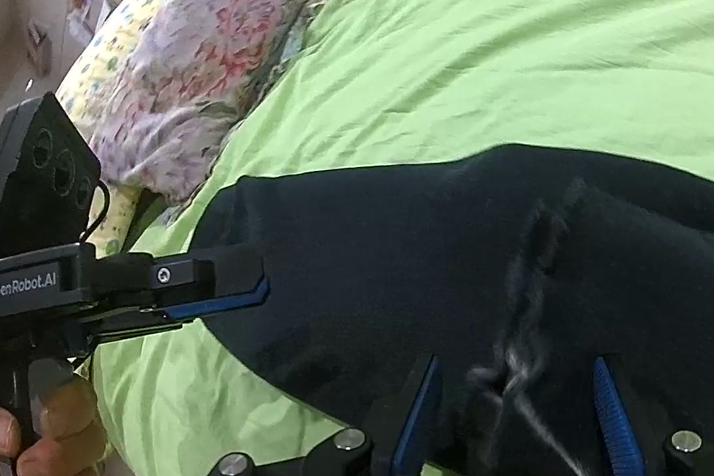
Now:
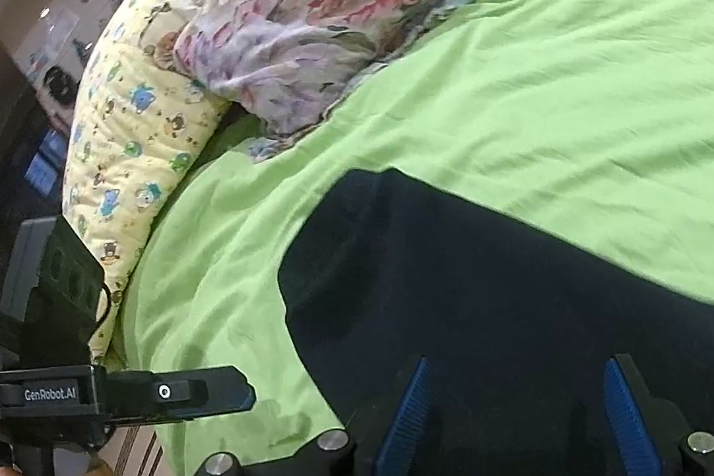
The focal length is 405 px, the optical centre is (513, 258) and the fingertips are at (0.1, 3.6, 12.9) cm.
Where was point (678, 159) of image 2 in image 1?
[431, 88]
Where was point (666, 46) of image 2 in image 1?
[427, 20]
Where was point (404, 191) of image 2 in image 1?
[252, 186]
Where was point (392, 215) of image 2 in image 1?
[248, 206]
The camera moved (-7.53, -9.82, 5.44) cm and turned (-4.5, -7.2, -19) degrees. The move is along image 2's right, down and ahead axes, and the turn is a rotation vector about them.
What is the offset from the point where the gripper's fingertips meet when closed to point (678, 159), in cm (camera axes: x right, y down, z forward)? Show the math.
Match in image 1: (431, 88)
Lens distortion: too large to triangulate
Estimated depth ≈ 21.9 cm
Right of the camera ≈ 9.7 cm
Down from the camera ≈ -5.8 cm
From the fingertips = (right, down, depth) - fingertips = (9.7, -5.8, 21.9) - (0.1, 3.6, 12.9) = (9.6, -9.4, 9.0) cm
Is that point where the fingertips would close? no
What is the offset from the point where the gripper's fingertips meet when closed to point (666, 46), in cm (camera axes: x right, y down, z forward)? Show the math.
Match in image 1: (427, 20)
Lens distortion: too large to triangulate
Estimated depth ≈ 25.2 cm
Right of the camera ≈ 11.2 cm
Down from the camera ≈ -15.5 cm
From the fingertips = (right, down, depth) - fingertips = (11.2, -15.5, 25.2) - (0.1, 3.6, 12.9) = (11.1, -19.1, 12.3) cm
Is that point where the fingertips would close? no
